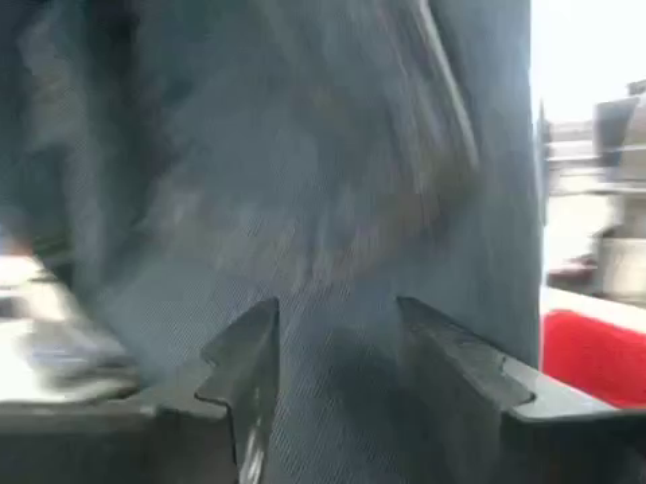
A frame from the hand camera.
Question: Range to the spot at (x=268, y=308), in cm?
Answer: 9.6 centimeters.

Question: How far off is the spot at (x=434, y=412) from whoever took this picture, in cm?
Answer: Maybe 8.7 centimeters.

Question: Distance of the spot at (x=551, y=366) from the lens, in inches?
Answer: Depth: 29.9 inches.

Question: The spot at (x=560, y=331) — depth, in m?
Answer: About 0.773 meters.

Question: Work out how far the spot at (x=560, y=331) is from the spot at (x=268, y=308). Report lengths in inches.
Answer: Roughly 31.9 inches in a straight line.

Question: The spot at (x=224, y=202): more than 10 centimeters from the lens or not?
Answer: Yes.

